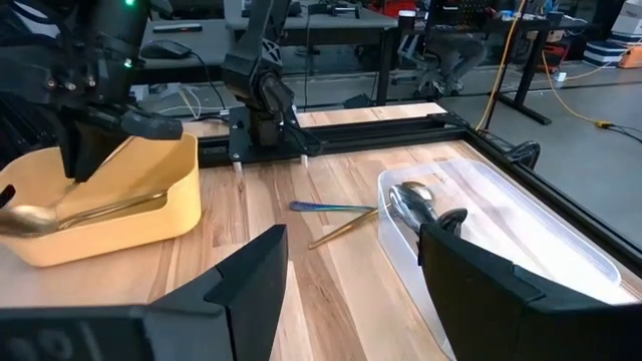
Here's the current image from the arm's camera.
Before grasping the yellow bin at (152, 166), should you move the gripper right? Return JSON. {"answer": false}
How much does the wrist need to advance for the fingertips to be even with the yellow bin, in millimeters? Return JSON. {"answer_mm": 303}
Fingertips to the slim iridescent blue-green utensil: how far, in millimeters? Return JSON. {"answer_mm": 337}
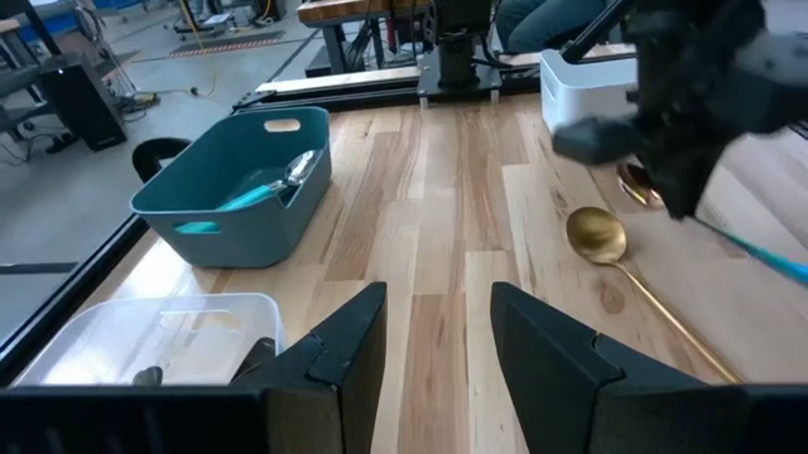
Before grasping the teal-handled utensil at (195, 227), should you move the gripper right? Return JSON. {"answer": false}
How much does the wrist need to advance for the fingertips to be even with the gold spoon at (596, 232), in millimeters? Return JSON. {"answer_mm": 232}
Fingertips to the white container at (190, 334): how far, in millimeters? Return JSON. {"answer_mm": 307}
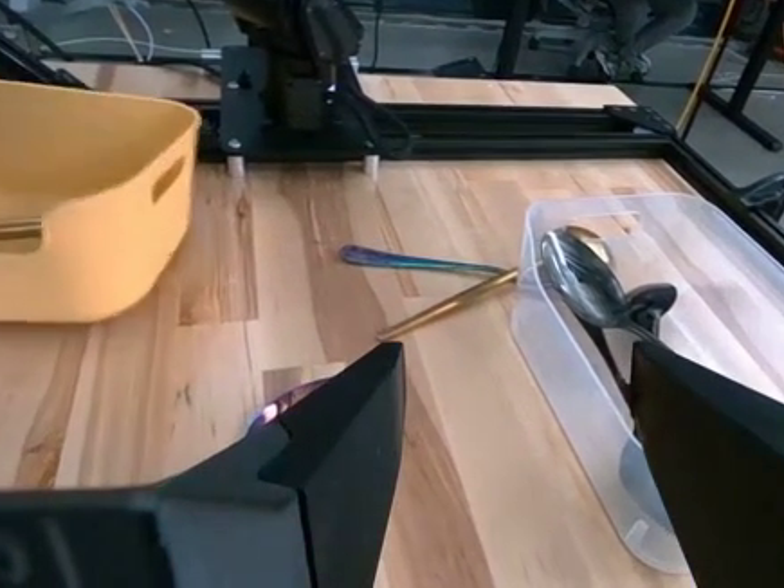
Before grasping the white container at (750, 325), should you move the gripper right? Return JSON. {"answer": true}
How much does the wrist need to advance for the fingertips to be even with the white container at (750, 325), in millimeters? Return JSON. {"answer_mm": 279}
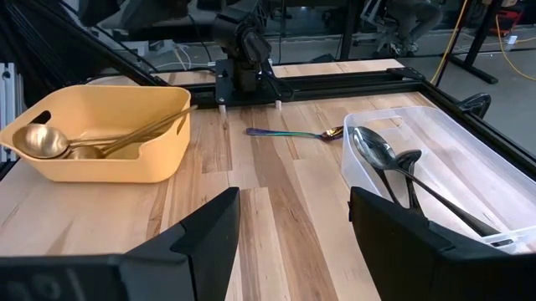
Before grasping the iridescent spoon at (332, 134), should you move the gripper right? Return JSON. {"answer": true}
How much does the wrist need to advance for the fingertips to be even with the iridescent spoon at (332, 134), in millimeters? Return JSON. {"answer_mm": 335}
